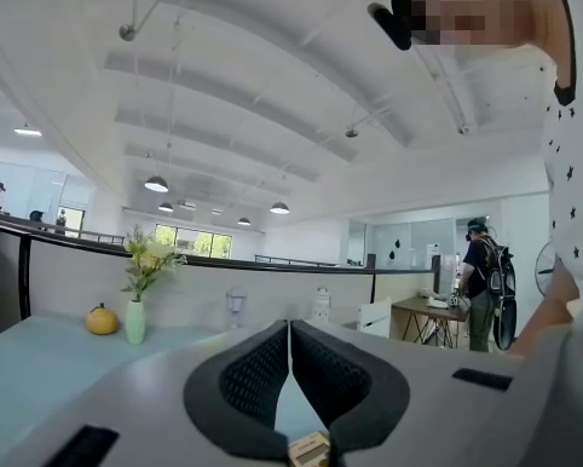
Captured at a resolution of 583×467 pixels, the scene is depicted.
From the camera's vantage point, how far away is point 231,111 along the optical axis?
10.189 ft

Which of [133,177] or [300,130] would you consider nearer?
[300,130]

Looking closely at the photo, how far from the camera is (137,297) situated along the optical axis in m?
0.403

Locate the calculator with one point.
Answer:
[311,459]

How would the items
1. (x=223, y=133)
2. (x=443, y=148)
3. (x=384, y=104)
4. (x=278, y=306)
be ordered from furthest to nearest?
(x=223, y=133) > (x=443, y=148) > (x=384, y=104) > (x=278, y=306)

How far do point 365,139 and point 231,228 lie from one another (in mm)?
4225

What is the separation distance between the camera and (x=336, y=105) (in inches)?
111.44

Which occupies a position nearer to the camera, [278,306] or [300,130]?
[278,306]

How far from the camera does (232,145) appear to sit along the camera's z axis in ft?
13.536

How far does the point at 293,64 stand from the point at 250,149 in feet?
8.883

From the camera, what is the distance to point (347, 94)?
2266 millimetres

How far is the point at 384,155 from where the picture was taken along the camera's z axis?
3.949 m

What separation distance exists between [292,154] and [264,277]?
4356 millimetres

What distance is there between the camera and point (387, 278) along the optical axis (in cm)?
128.7

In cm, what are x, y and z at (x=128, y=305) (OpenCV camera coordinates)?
(-44.2, 19.9, 37.5)

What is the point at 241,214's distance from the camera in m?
5.582

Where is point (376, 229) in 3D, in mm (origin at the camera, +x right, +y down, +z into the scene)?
(2596, -127, 5281)

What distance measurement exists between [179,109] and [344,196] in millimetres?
4376
